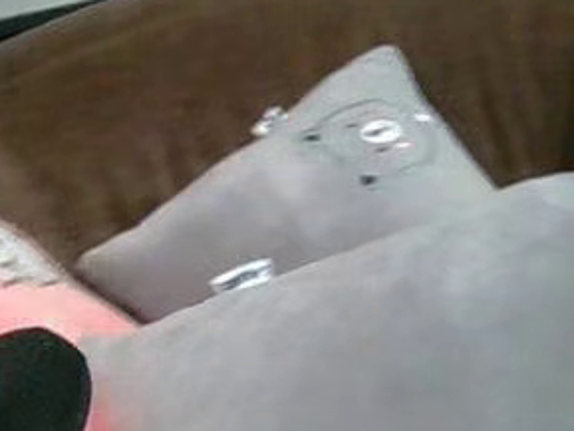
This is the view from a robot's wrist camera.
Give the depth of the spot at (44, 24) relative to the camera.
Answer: 66.1 cm
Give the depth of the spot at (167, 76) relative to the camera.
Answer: 62.0 cm
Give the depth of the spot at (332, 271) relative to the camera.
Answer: 36.5 cm
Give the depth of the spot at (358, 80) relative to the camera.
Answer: 58.1 cm
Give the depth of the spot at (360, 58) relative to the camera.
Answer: 60.9 cm
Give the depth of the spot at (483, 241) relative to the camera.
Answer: 36.7 cm
